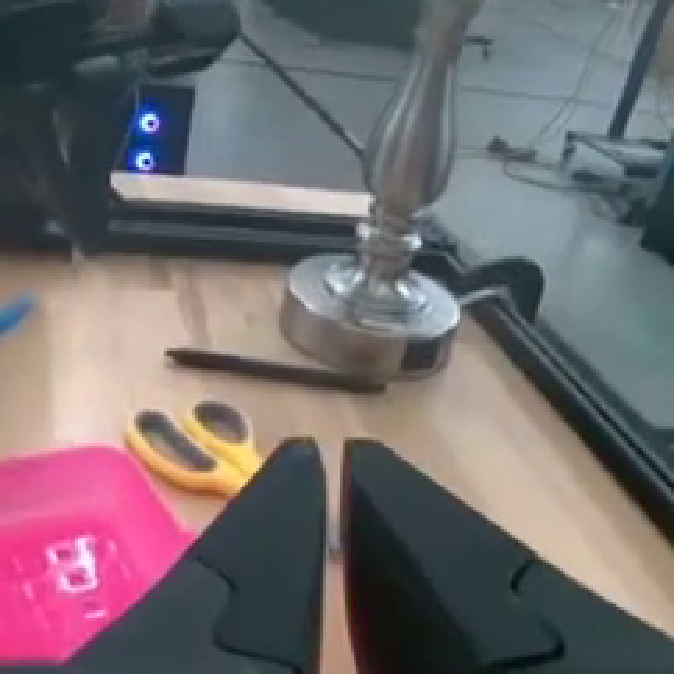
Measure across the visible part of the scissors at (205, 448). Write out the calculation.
Physical span ≈ 6.9 cm
Opposite edges: (132, 448), (257, 448)
Span in pixels = 257 - 132 = 125 px
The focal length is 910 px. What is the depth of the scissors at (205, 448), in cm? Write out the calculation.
Depth = focal length · physical span / span in pixels = 910 · 6.9 / 125 = 50.2 cm
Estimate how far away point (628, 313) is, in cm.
320.9
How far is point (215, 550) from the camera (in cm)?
7.4
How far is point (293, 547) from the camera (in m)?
0.076
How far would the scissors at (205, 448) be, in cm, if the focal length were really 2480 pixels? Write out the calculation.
Depth = focal length · physical span / span in pixels = 2480 · 6.9 / 125 = 136.9 cm
